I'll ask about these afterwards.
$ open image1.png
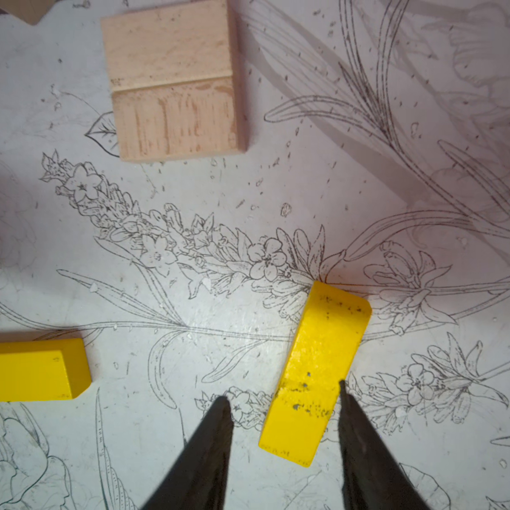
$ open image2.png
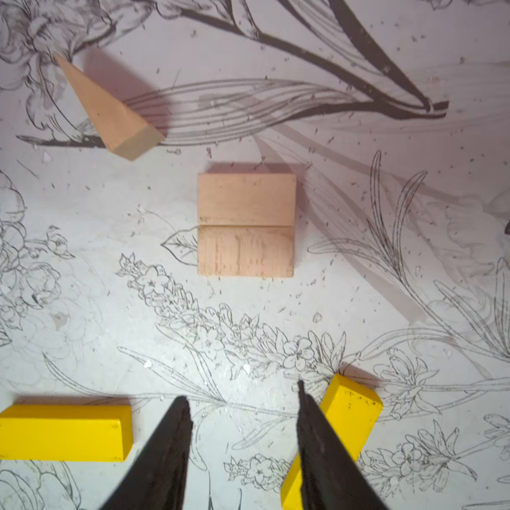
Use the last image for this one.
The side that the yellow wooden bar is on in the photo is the left.
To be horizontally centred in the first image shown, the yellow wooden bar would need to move left.
